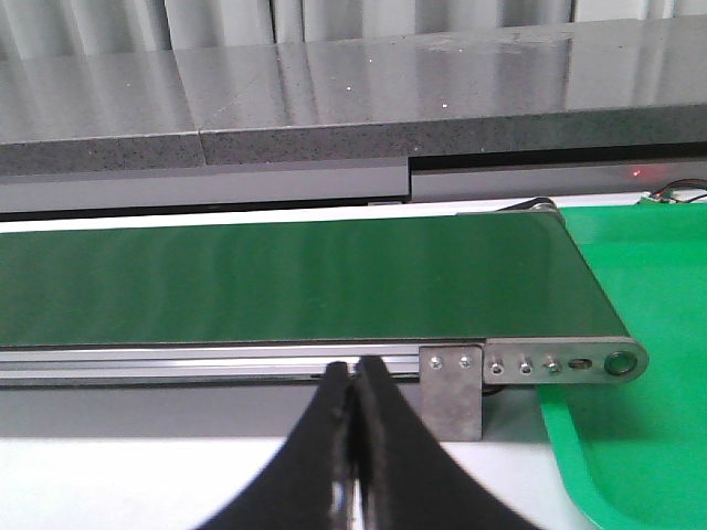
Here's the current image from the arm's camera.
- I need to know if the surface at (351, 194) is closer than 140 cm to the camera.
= Yes
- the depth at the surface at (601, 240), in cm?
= 49.1
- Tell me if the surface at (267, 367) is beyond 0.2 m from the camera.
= Yes
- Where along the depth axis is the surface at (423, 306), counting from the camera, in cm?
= 31.8
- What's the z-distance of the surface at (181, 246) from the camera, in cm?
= 40.4
